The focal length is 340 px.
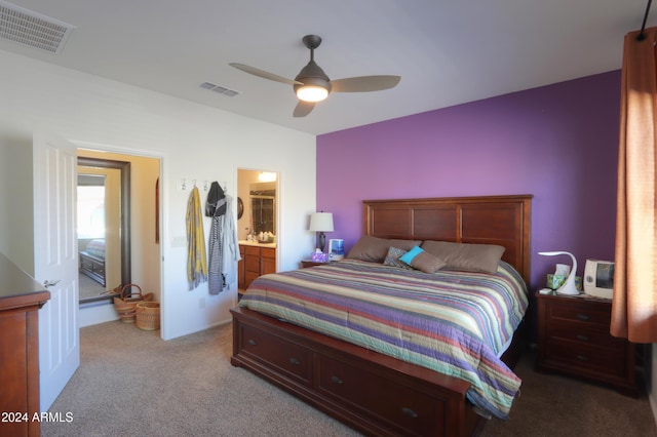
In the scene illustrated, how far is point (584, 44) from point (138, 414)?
4217mm

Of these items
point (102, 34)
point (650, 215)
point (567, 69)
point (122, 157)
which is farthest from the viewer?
point (122, 157)

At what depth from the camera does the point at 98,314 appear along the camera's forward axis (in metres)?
4.24

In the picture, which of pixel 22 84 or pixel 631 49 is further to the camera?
pixel 22 84

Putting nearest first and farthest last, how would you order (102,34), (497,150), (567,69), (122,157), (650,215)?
(650,215), (102,34), (567,69), (497,150), (122,157)

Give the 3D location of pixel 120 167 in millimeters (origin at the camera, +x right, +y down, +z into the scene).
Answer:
(-2830, -692, 4590)

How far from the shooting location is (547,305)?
9.47ft

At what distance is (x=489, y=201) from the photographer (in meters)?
3.70

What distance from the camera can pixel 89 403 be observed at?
96.3 inches

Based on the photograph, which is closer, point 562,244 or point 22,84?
point 22,84

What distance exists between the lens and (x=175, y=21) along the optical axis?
2.25m

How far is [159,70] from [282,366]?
276 cm

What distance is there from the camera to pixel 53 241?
8.25 ft

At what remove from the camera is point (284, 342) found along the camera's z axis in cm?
260

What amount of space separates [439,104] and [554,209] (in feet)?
5.46

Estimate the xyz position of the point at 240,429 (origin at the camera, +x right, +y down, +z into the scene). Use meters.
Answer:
(-0.56, 1.35, 2.16)

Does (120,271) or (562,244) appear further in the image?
(120,271)

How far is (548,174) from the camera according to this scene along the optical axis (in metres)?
3.38

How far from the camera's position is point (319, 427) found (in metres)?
2.19

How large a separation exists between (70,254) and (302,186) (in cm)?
308

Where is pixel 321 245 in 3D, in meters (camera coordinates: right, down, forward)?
(-0.10, 0.41, 5.07)

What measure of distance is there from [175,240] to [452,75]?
10.9ft

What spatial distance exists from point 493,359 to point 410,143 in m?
3.10
